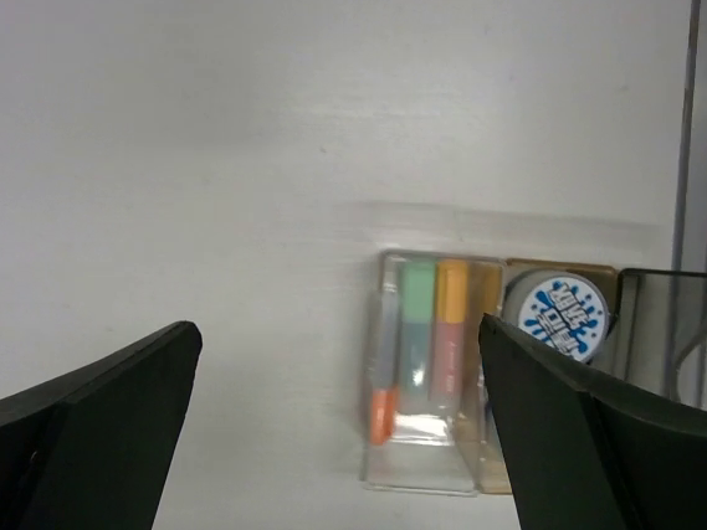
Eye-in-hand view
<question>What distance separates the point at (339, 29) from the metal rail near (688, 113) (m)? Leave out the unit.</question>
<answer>0.286</answer>
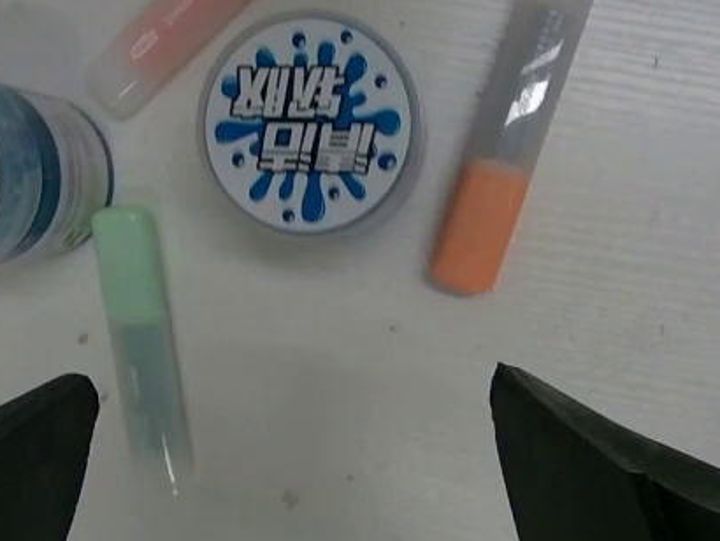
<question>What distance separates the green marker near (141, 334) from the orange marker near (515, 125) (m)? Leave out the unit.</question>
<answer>0.161</answer>
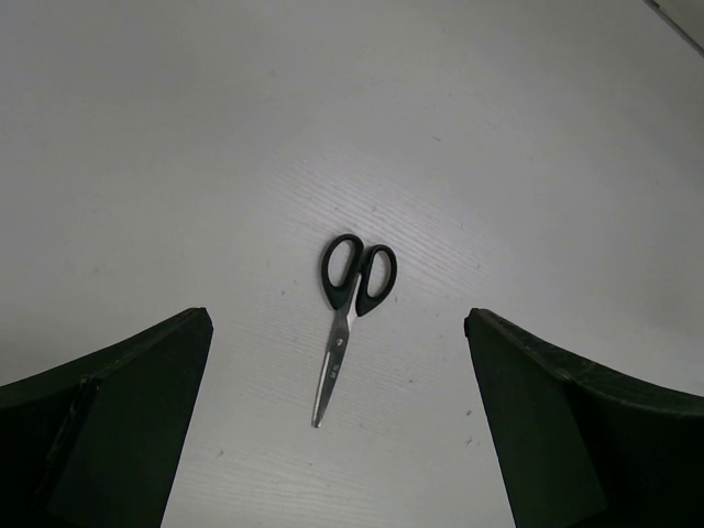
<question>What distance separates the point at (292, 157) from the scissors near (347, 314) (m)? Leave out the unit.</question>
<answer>0.131</answer>
